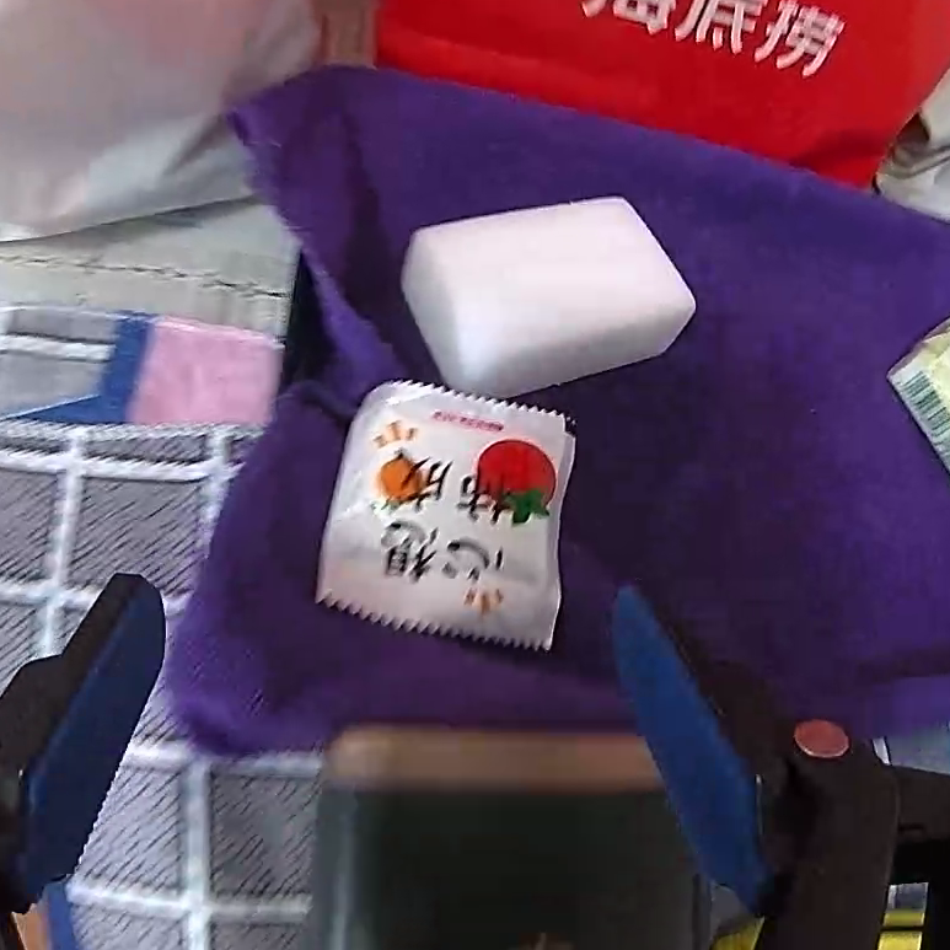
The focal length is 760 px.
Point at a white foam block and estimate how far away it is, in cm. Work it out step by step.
Pixel: (549, 293)
Edges: (528, 208), (569, 381)
Apparent span = sqrt((569 - 528)**2 + (381 - 208)**2) = 178 px
Actual span ~ 5.5 cm
Distance from the camera = focal length * actual span / apparent span = 760 * 5.5 / 178 = 23.5 cm
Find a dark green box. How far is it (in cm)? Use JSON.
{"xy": [488, 927], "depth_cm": 10.9}
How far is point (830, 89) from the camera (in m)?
0.24
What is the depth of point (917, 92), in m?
0.23
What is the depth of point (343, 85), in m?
0.24
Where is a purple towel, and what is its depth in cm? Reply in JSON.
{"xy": [771, 520], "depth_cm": 22.2}
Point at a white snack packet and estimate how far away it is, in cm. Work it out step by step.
Pixel: (451, 508)
Edges: (333, 495), (558, 529)
Apparent span = sqrt((558 - 333)**2 + (529 - 495)**2) = 228 px
Actual span ~ 5.9 cm
Distance from the camera = focal length * actual span / apparent span = 760 * 5.9 / 228 = 19.7 cm
